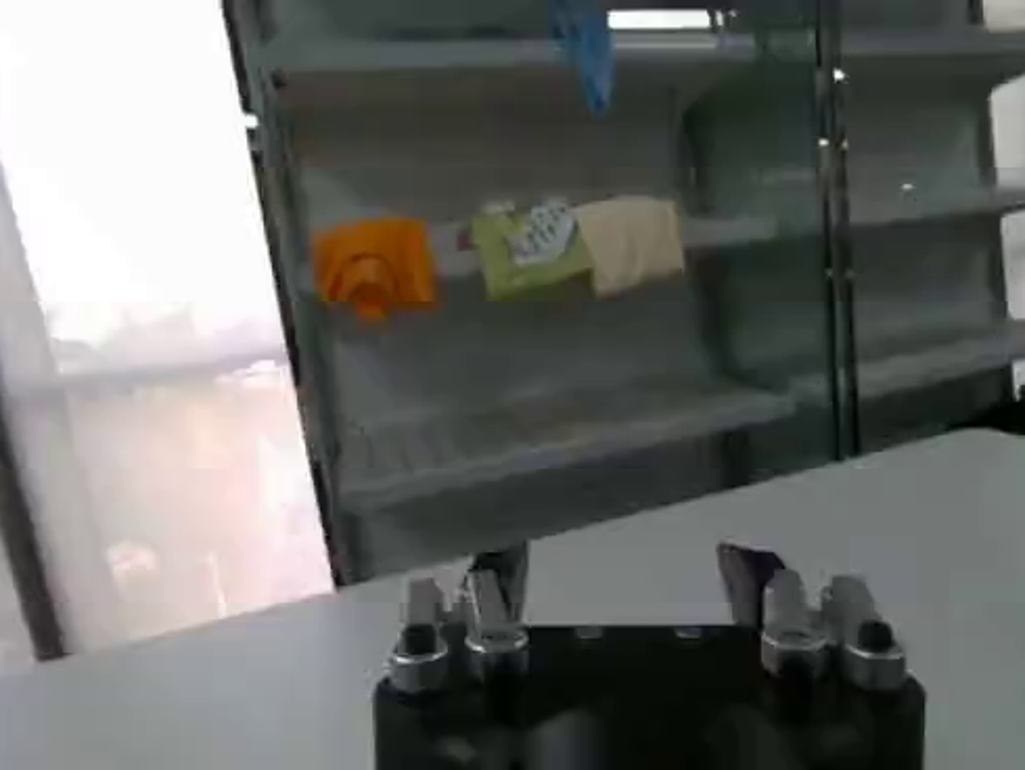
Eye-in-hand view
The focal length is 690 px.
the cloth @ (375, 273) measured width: 18.6 cm
